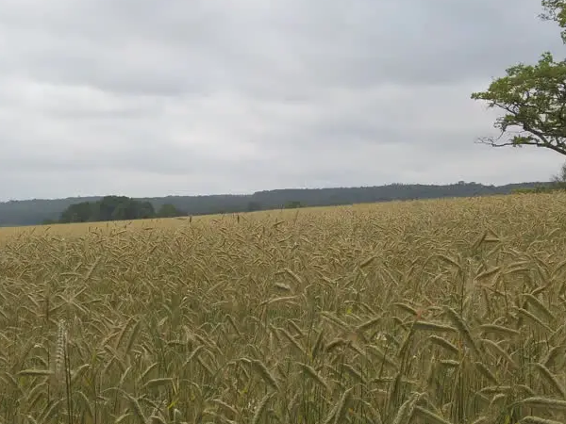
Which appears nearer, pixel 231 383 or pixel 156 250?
pixel 231 383

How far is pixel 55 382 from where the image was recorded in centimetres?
228

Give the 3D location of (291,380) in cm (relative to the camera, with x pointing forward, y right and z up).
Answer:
(263, 3, -69)

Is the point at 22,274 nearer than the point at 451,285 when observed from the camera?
No

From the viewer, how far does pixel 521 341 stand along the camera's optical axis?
9.46 ft

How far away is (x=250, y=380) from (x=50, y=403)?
0.83m

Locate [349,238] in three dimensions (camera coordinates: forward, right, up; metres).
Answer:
(7.80, 0.82, -0.32)

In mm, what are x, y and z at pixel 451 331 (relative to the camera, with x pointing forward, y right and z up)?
(2667, 701, -494)

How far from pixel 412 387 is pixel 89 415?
1334 mm

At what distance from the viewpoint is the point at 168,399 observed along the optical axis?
2870 mm

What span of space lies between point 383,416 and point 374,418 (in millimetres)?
127

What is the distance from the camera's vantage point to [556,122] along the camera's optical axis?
3238cm

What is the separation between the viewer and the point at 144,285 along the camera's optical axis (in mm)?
5707

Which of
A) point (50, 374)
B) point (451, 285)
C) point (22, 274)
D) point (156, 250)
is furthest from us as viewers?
point (156, 250)

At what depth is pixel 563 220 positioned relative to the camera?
7827 mm

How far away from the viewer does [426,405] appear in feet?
7.54

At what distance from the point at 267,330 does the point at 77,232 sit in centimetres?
1176

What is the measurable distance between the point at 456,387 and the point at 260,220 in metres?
10.1

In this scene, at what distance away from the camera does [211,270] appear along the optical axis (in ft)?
19.3

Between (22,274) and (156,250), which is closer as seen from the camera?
(22,274)

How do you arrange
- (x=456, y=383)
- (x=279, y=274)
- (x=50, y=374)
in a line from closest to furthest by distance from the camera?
(x=50, y=374), (x=456, y=383), (x=279, y=274)

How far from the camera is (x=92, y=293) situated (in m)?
5.45

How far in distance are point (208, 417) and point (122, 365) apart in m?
0.67
